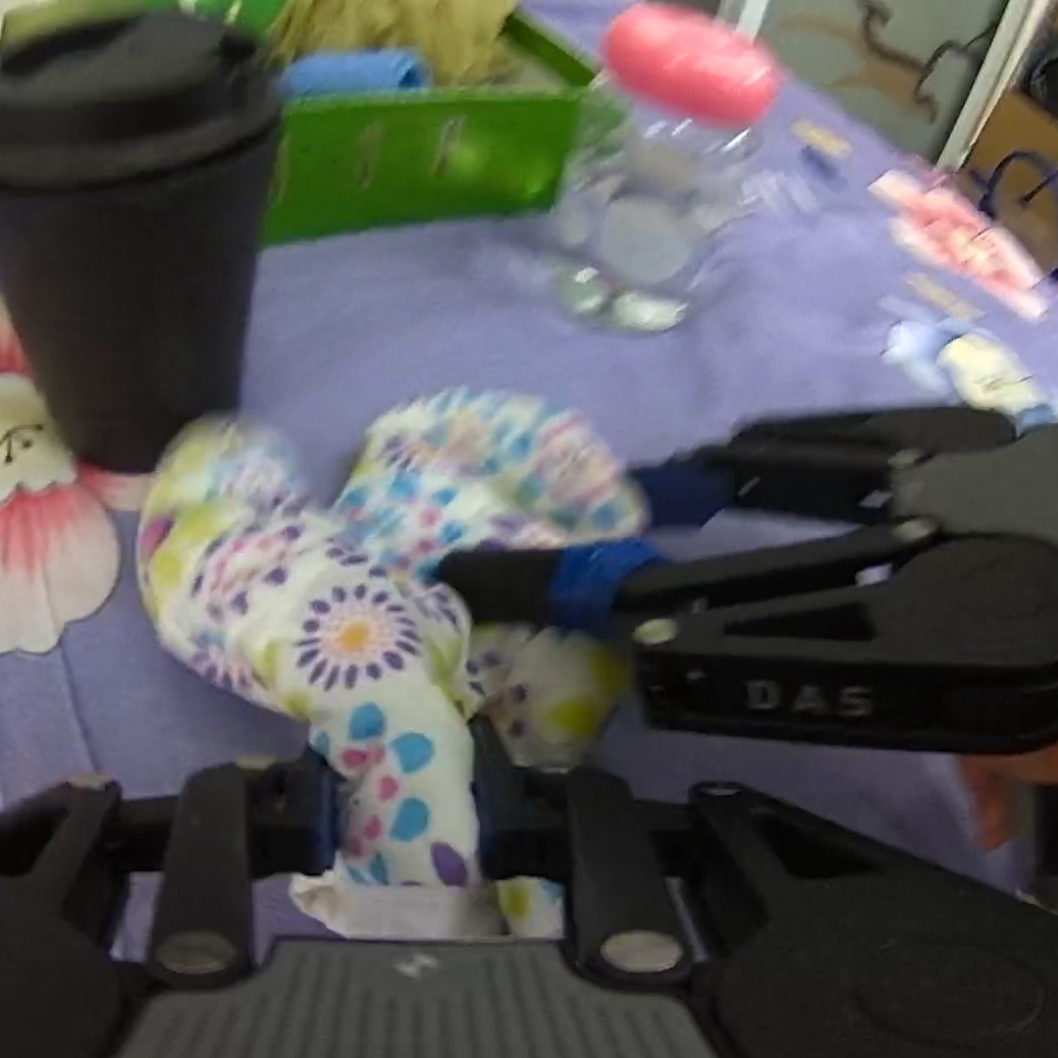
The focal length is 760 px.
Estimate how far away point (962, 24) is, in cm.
77.8
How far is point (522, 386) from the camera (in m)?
0.270
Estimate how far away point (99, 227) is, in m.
0.146
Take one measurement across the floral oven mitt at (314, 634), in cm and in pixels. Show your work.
Real span ≈ 9.8 cm
Opposite edges: (157, 629), (598, 643)
Span in the image = sqrt((598 - 157)^2 + (643 - 629)^2) = 441 px
